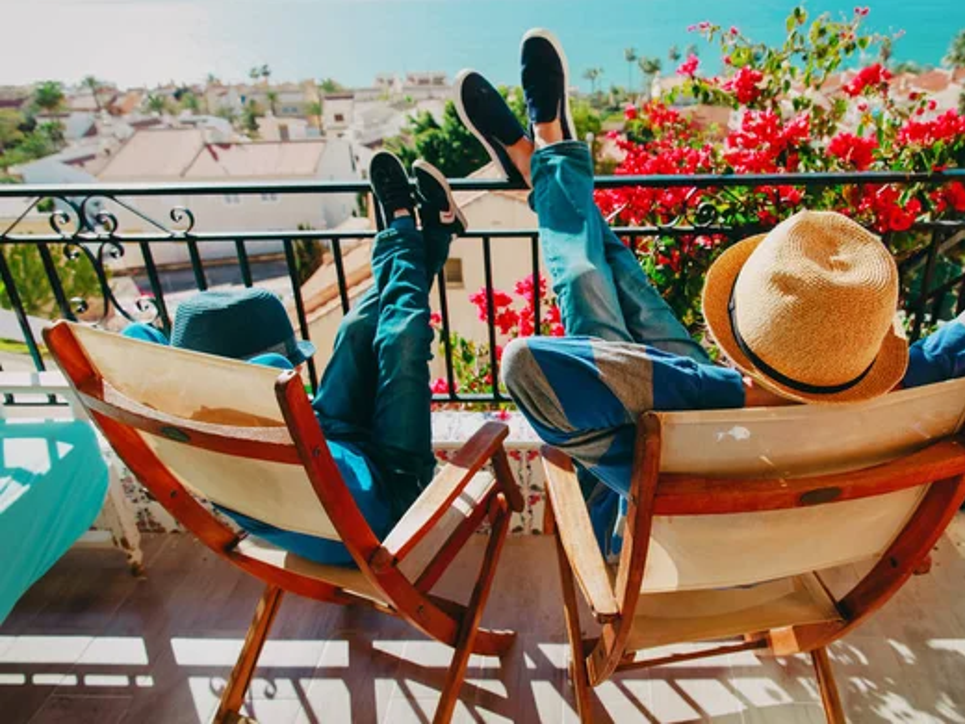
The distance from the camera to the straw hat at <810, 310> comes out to 0.86 meters.
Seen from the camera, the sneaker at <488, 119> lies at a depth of 1.63 meters.
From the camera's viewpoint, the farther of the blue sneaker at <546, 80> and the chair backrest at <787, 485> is the blue sneaker.
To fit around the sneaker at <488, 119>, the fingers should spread 0.10 meters.
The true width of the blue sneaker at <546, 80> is 0.10 meters.
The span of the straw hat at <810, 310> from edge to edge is 0.25 meters.
